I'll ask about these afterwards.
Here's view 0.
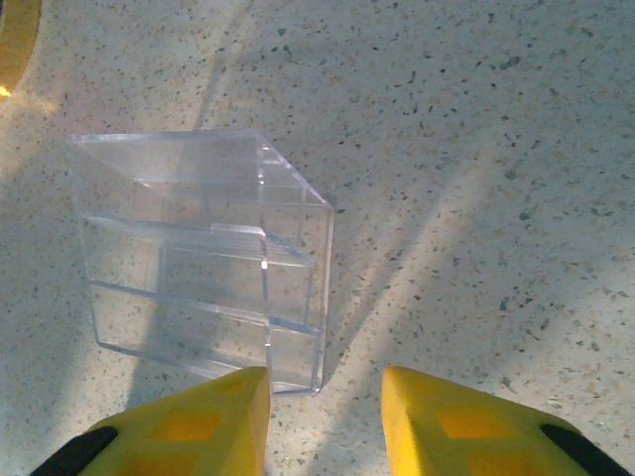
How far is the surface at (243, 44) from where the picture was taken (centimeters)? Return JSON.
{"value_cm": 20.3}

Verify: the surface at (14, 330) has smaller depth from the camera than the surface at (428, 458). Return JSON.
{"value": false}

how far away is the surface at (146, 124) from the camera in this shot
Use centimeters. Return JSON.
{"value_cm": 23.4}

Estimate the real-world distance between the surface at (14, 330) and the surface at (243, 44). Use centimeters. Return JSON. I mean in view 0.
{"value_cm": 28.1}

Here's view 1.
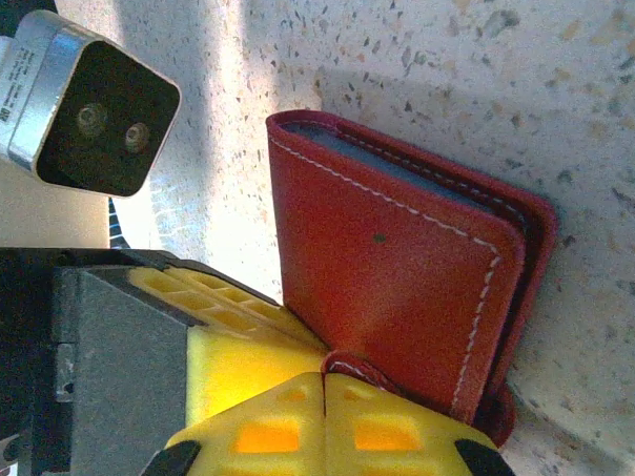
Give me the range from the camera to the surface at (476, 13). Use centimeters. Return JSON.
{"value_cm": 6.9}

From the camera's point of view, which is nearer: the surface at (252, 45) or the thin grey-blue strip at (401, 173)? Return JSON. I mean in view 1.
{"value": "thin grey-blue strip at (401, 173)"}

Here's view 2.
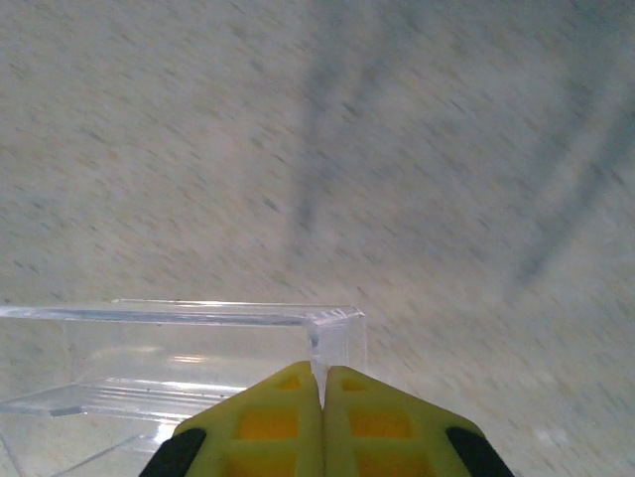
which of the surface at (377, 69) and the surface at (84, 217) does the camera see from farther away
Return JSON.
{"value": "surface at (84, 217)"}

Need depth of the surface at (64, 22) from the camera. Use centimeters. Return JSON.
{"value_cm": 21.4}

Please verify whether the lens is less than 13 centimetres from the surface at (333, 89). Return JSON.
{"value": false}

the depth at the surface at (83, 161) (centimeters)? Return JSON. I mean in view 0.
{"value_cm": 26.0}

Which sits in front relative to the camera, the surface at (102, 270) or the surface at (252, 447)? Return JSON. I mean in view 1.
{"value": "surface at (252, 447)"}

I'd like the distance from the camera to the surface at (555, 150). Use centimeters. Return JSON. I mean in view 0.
{"value_cm": 14.7}

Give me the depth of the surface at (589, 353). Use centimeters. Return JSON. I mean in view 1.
{"value_cm": 6.9}

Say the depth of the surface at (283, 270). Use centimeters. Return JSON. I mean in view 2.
{"value_cm": 19.3}

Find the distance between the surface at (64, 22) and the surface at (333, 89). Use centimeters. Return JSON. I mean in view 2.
{"value_cm": 16.1}

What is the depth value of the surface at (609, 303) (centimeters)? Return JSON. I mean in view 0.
{"value_cm": 14.2}

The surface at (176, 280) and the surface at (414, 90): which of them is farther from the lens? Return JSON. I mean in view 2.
{"value": "surface at (176, 280)"}

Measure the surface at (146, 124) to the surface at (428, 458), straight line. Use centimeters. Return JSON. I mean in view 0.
{"value_cm": 23.8}

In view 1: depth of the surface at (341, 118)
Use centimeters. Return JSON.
{"value_cm": 10.2}

